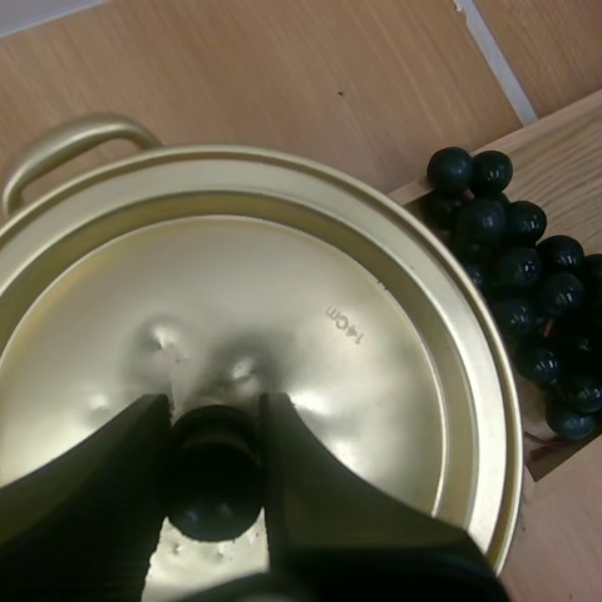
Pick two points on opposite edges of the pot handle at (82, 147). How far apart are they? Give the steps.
Actual span ~ 4.1 cm
Edges: (2, 184), (137, 123)
Span in the image = sqrt((137 - 2)**2 + (184 - 123)**2) = 148 px
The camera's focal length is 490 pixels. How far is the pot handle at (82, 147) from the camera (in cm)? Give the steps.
Depth = focal length * actual span / span in the image = 490 * 4.1 / 148 = 13.6 cm
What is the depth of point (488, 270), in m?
0.218
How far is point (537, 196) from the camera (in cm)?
26.5
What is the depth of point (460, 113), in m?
0.271
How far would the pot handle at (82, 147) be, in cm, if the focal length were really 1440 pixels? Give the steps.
Depth = focal length * actual span / span in the image = 1440 * 4.1 / 148 = 39.9 cm
